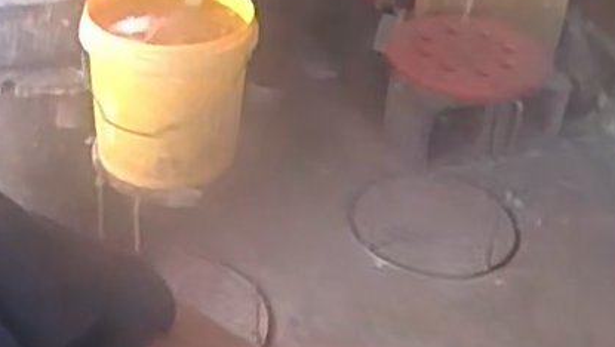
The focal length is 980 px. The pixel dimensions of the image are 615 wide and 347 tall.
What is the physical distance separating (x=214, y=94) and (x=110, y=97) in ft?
0.51

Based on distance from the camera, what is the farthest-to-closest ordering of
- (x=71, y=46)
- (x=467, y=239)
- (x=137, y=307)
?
(x=467, y=239)
(x=71, y=46)
(x=137, y=307)

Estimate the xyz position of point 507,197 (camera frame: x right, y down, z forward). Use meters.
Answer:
(0.463, 0.057, 2.355)

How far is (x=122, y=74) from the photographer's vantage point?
1401 millimetres

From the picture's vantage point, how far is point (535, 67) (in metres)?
1.80

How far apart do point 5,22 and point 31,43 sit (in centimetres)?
5.5

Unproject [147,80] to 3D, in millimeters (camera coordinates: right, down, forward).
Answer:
(-230, -133, 1394)

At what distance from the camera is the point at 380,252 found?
2.15m

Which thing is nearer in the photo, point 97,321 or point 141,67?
point 97,321

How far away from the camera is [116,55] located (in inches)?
54.47

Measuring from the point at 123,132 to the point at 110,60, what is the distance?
0.463 ft

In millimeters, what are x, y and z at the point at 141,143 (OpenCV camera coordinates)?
(-255, -47, 1491)

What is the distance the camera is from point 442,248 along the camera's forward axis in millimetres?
2139

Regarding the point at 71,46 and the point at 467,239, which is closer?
the point at 71,46

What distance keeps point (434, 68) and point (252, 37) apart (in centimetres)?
55.0

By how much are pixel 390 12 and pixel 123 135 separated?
3.331 feet

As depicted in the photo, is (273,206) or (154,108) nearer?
(154,108)

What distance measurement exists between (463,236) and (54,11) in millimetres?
1046

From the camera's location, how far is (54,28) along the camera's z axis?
153.5 cm

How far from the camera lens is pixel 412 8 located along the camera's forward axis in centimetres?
224.2

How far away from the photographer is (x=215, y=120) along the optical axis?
4.704 feet

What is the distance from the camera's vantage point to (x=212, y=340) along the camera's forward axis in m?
0.35

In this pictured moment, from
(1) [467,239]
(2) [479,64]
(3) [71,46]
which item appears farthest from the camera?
(1) [467,239]
